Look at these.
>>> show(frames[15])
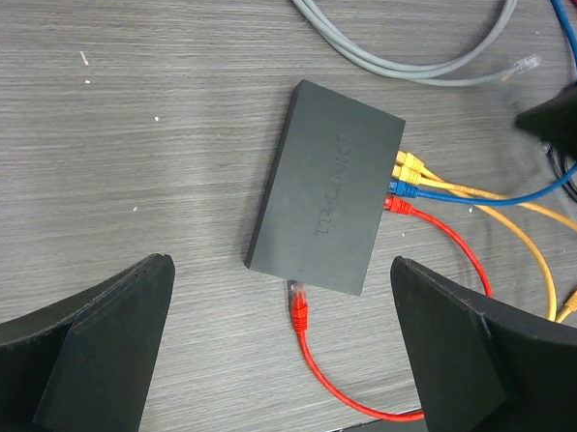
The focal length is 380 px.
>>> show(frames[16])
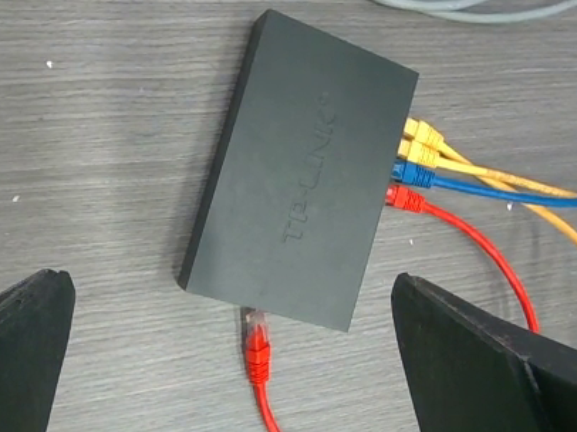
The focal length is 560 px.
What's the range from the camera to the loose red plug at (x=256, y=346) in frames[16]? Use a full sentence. From the lens, the loose red plug at (x=256, y=346) in frames[16] is about 31.6 cm away.
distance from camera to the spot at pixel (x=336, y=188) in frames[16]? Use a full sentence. The estimated depth of the spot at pixel (x=336, y=188) in frames[16] from the camera is 31.7 cm.
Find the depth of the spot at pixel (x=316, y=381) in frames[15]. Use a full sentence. From the lens, the spot at pixel (x=316, y=381) in frames[15] is about 33.8 cm away.
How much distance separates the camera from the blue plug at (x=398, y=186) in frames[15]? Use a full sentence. The blue plug at (x=398, y=186) in frames[15] has a depth from the camera of 33.7 cm.
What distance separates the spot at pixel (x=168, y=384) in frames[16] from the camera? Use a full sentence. The spot at pixel (x=168, y=384) in frames[16] lies at roughly 31.2 cm from the camera.
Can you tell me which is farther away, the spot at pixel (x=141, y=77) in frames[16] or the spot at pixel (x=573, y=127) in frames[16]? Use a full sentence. Seen from the camera, of the spot at pixel (x=141, y=77) in frames[16] and the spot at pixel (x=573, y=127) in frames[16] the further one is the spot at pixel (x=573, y=127) in frames[16].
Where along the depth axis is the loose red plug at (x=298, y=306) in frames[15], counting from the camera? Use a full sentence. The camera sees the loose red plug at (x=298, y=306) in frames[15] at a depth of 31.9 cm.
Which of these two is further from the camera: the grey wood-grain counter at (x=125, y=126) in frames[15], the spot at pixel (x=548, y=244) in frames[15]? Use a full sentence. Between the grey wood-grain counter at (x=125, y=126) in frames[15] and the spot at pixel (x=548, y=244) in frames[15], the greater distance from the camera belongs to the spot at pixel (x=548, y=244) in frames[15].
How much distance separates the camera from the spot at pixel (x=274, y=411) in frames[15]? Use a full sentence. The image puts the spot at pixel (x=274, y=411) in frames[15] at a depth of 32.8 cm.
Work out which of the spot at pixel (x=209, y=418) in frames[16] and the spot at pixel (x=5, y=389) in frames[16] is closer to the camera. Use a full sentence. Between the spot at pixel (x=209, y=418) in frames[16] and the spot at pixel (x=5, y=389) in frames[16], the one that comes first in depth is the spot at pixel (x=5, y=389) in frames[16].
